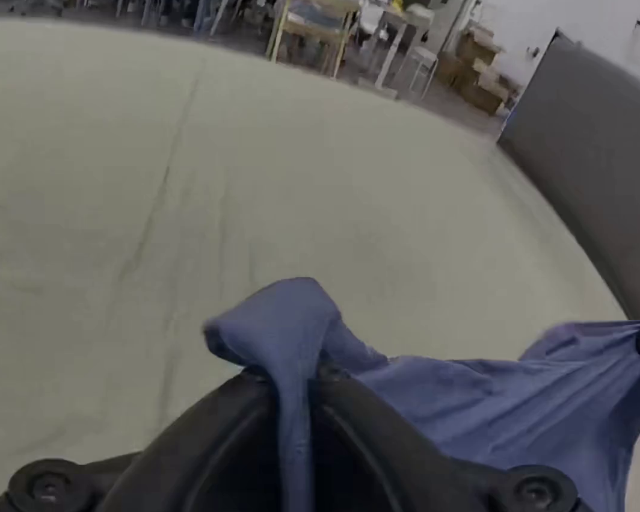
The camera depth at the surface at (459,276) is 20.6 inches.
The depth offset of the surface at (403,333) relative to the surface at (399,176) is -10.9 inches.
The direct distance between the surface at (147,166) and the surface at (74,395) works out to 12.9 inches.
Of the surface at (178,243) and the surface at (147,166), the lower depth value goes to the surface at (178,243).
